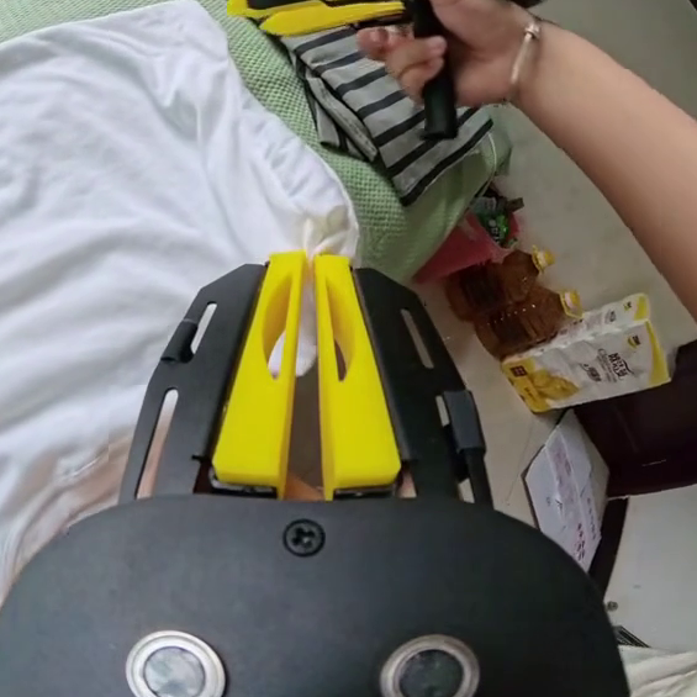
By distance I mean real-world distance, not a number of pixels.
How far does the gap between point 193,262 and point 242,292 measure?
13.0 centimetres

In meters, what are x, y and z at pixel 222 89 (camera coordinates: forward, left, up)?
(0.213, 0.099, 0.205)

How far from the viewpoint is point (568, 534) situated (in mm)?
1259

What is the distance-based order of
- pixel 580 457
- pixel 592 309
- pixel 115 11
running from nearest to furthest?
1. pixel 115 11
2. pixel 592 309
3. pixel 580 457

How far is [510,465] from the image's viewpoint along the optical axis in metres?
1.124

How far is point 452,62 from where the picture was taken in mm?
188

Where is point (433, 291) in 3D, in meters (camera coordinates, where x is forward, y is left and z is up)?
(1.087, -0.275, 0.176)

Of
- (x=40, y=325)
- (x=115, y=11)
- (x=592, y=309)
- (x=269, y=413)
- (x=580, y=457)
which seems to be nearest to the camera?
(x=269, y=413)

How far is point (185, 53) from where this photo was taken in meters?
0.209

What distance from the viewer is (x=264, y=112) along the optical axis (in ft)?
0.714

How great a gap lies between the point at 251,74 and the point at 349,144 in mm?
126

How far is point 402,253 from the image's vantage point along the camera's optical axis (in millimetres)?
366

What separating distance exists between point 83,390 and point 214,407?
137 millimetres

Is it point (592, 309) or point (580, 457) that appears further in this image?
point (580, 457)

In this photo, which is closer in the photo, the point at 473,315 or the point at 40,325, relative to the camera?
the point at 40,325

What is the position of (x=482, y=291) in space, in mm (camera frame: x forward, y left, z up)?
(1040, -425, 165)

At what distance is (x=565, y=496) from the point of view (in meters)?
1.292

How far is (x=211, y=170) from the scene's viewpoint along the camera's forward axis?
211 mm

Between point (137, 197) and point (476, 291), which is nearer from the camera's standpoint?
point (137, 197)

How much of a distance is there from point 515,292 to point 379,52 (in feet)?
3.119

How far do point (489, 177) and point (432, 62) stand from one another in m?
0.447

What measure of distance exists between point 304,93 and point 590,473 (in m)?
1.960

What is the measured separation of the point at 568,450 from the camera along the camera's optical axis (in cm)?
137.5
